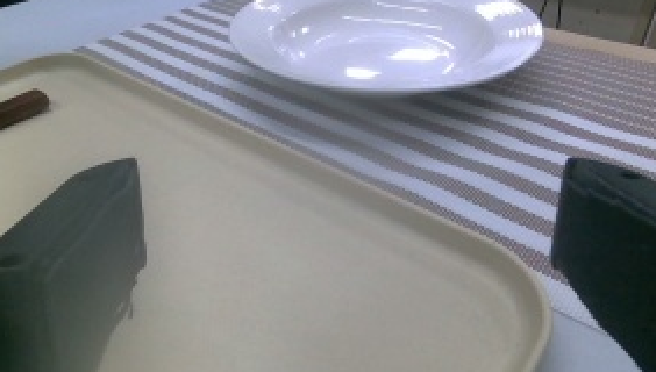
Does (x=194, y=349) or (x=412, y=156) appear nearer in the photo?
(x=194, y=349)

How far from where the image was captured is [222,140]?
28.3 centimetres

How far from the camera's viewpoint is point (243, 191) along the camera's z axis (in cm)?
24.9

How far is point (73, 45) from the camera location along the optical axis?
0.41 meters

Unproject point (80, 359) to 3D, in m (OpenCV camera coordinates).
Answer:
(-0.034, 0.024, 0.070)

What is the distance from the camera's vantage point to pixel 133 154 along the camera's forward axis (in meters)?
0.28

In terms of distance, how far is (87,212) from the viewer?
7.2cm

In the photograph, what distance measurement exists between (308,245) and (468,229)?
73 millimetres

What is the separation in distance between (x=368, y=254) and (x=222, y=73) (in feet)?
0.68

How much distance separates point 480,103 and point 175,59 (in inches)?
9.01

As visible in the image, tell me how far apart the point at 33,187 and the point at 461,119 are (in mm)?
243

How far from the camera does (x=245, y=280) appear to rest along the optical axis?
20.6cm

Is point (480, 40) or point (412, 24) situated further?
point (412, 24)

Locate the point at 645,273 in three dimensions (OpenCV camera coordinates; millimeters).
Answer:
(43, 12, 71)

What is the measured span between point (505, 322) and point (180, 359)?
0.382 feet

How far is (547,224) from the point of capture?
0.23 m

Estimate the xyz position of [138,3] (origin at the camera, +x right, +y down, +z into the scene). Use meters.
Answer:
(-0.196, -0.188, 0.499)

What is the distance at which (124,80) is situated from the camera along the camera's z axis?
333 millimetres

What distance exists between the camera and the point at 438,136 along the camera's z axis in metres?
0.29

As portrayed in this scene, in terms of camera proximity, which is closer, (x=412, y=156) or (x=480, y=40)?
(x=412, y=156)

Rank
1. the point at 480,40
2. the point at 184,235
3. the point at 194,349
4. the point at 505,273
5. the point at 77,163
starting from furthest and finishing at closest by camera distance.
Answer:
the point at 480,40 > the point at 77,163 > the point at 184,235 > the point at 505,273 > the point at 194,349

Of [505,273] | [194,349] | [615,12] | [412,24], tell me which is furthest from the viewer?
[615,12]

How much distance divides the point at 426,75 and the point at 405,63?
0.02m
